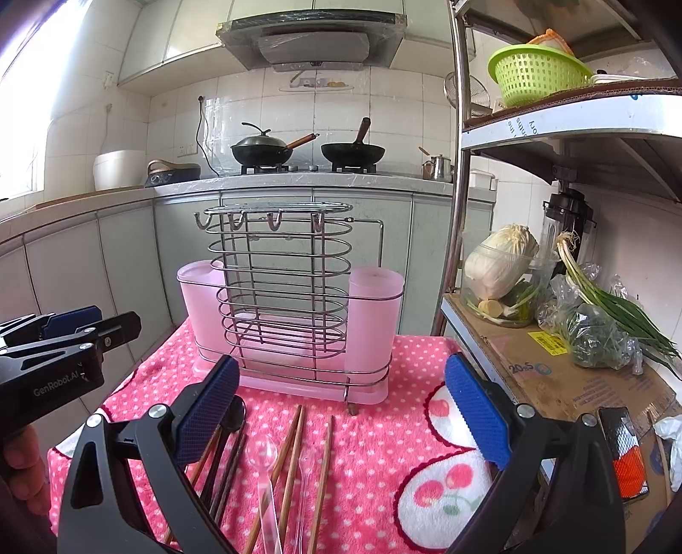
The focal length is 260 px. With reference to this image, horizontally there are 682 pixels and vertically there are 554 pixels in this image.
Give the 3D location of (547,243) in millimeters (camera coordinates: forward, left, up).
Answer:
(486, -497, 83)

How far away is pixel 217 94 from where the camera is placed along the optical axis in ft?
4.138

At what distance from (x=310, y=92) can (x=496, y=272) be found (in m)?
1.482

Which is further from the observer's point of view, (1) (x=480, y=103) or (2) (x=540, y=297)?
(1) (x=480, y=103)

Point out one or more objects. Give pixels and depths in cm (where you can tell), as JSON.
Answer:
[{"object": "clear spoon", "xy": [264, 465]}, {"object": "green basket", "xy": [538, 77]}, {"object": "towel", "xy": [384, 448], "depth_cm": 24.3}]

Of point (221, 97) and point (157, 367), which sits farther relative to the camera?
point (221, 97)

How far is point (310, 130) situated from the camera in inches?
54.40

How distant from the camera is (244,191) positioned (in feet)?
3.191

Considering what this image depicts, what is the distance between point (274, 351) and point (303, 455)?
142mm

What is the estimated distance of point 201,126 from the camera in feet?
4.375

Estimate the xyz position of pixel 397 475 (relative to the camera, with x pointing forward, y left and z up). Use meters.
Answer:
(0.206, -0.057, -0.201)

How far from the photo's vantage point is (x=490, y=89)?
831 mm

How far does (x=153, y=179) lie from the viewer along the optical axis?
0.935 m

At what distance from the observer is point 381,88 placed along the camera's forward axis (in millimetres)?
1282

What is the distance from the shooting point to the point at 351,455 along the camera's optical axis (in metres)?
0.236

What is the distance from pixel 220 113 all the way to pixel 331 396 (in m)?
1.747

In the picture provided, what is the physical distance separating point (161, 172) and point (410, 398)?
4.253ft

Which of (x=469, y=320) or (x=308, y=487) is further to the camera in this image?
(x=469, y=320)
